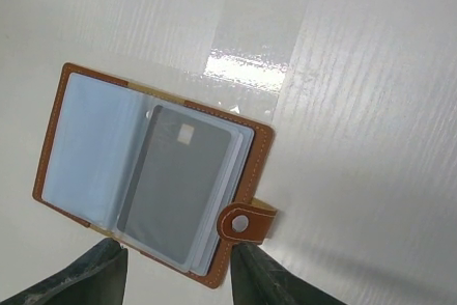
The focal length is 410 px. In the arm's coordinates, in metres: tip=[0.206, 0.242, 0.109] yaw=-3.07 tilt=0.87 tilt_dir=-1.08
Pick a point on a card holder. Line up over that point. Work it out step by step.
Card holder: at (143, 165)
Going straight down, the gripper lands at: (241, 222)
Offset right in the image ≈ -0.070 m
Offset up in the image ≈ 0.027 m
Image right, in the arm's axes = (cos(yaw), sin(yaw)) = (cos(-3.07), sin(-3.07)) = (-0.997, -0.072)
Image up, in the arm's axes = (-sin(yaw), cos(yaw)) = (0.072, -0.997)
Move = offset right · image right + offset up · image up = -0.070 · (-0.997, -0.072) + 0.027 · (0.072, -0.997) = (0.072, -0.022) m
New position = tip + move = (0.206, 0.242) + (0.072, -0.022) = (0.278, 0.220) m
Distance to move = √(0.072² + (-0.022)²) = 0.075 m
Lined up already (within 0.02 m)? 0.075 ≥ 0.02, so no
